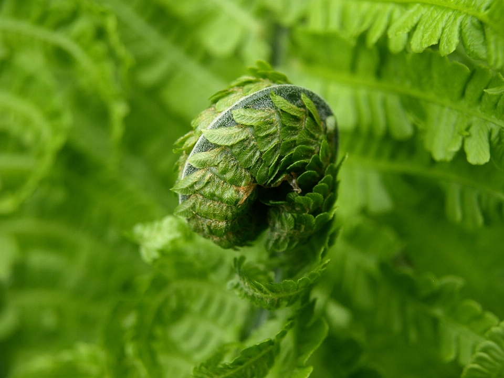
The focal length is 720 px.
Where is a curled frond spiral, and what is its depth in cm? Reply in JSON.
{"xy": [259, 163], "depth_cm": 16.0}
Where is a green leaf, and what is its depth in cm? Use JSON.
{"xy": [273, 290], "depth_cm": 16.0}
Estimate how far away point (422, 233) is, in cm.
22.8
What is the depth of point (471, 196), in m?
0.189
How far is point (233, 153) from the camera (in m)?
0.159
